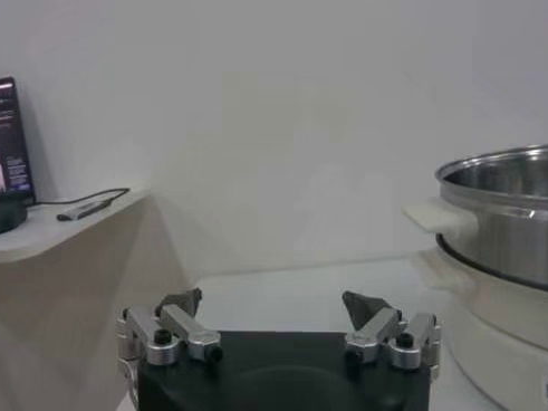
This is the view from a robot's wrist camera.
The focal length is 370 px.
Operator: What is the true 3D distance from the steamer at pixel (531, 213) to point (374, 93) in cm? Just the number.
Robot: 44.9
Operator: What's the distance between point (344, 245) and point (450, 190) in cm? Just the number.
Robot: 39.8
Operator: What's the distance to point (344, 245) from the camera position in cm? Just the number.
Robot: 74.4
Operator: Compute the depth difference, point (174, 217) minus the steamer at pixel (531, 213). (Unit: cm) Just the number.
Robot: 48.3
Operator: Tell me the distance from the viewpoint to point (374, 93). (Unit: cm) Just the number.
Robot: 67.5
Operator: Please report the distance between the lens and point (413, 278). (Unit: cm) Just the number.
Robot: 64.8
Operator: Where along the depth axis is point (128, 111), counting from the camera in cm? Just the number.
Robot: 72.2
